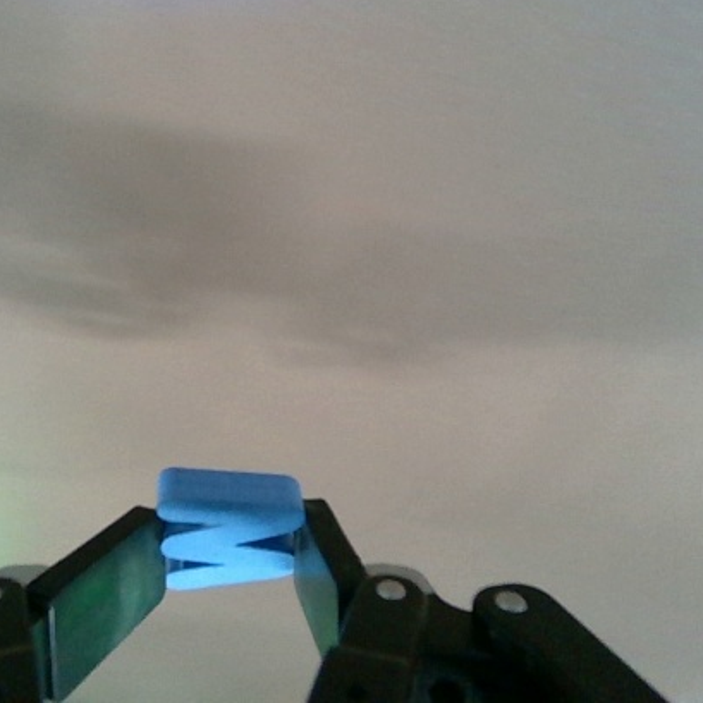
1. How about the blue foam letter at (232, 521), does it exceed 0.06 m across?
no
